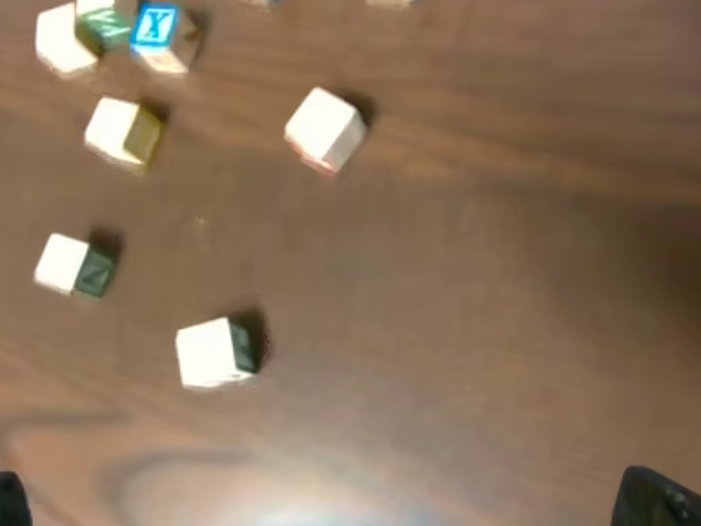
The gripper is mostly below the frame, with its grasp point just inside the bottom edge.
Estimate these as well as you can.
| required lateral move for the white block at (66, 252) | left |
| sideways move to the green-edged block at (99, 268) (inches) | 5 left |
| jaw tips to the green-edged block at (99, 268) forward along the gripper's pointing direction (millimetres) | 275 |
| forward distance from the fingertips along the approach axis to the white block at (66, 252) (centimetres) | 27 |
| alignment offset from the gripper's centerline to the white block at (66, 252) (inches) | 6 left and 2 down |
